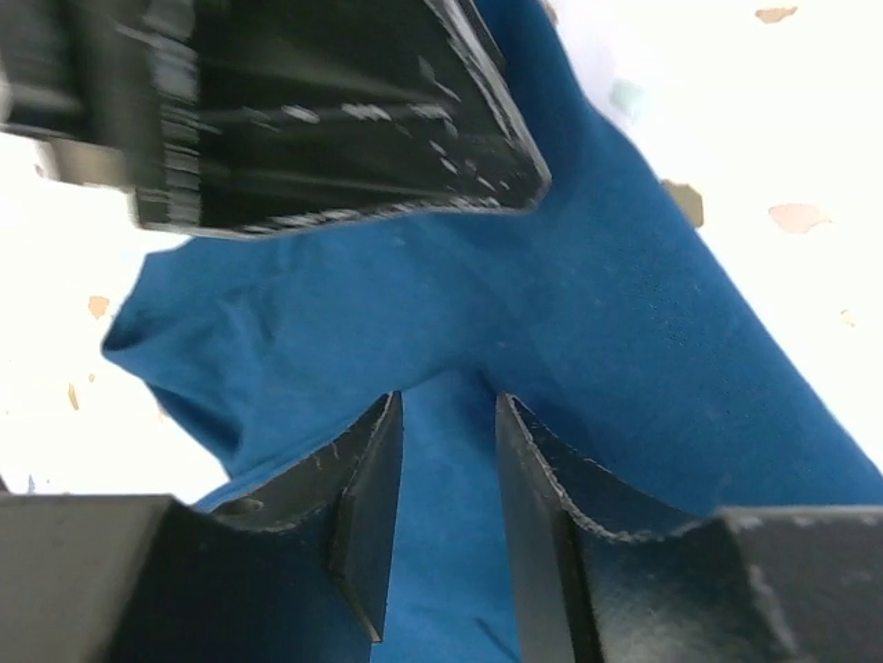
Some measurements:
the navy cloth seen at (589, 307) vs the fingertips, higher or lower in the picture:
higher
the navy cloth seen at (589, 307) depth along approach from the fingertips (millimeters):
21
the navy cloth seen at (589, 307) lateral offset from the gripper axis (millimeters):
right by 39
